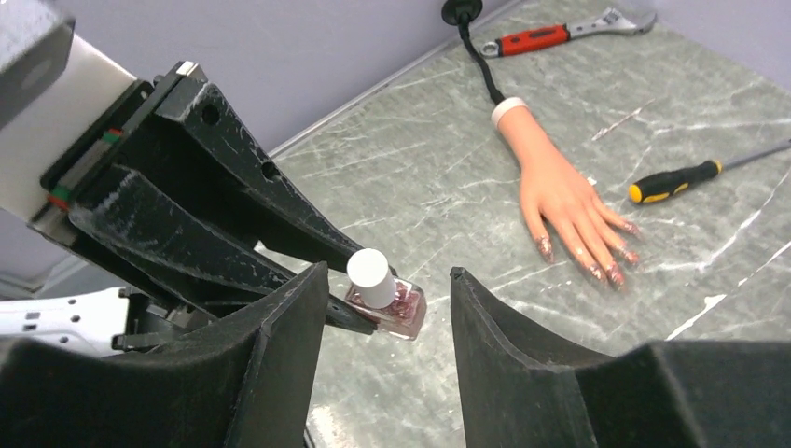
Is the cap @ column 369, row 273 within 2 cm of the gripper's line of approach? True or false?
true
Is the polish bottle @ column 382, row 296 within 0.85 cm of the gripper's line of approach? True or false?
false
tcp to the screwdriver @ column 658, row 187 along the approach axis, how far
24 cm from the fingertips.
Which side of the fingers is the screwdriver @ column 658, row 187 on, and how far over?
Something like 29 cm to the right.
